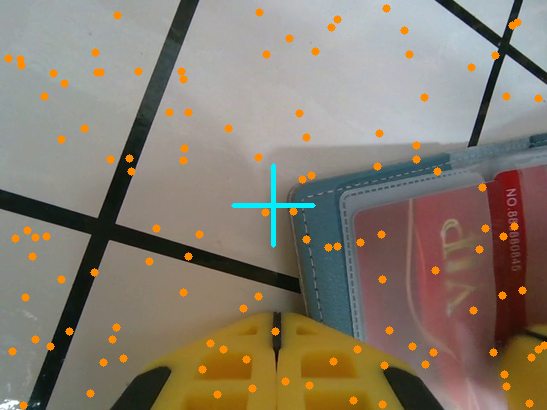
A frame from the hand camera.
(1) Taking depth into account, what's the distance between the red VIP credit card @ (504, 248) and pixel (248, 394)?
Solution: ~9.5 cm
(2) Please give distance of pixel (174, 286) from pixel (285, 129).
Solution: ~5.1 cm
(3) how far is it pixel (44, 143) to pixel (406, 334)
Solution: ~10.5 cm
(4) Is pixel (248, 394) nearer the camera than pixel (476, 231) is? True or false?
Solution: true
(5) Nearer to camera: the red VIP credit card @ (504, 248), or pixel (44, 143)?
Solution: pixel (44, 143)
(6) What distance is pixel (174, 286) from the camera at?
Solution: ~8.5 cm
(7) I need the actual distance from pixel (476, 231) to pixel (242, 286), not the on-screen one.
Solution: ~7.2 cm
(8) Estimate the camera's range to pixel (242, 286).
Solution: ~9.1 cm
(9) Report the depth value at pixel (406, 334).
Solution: ~9.7 cm
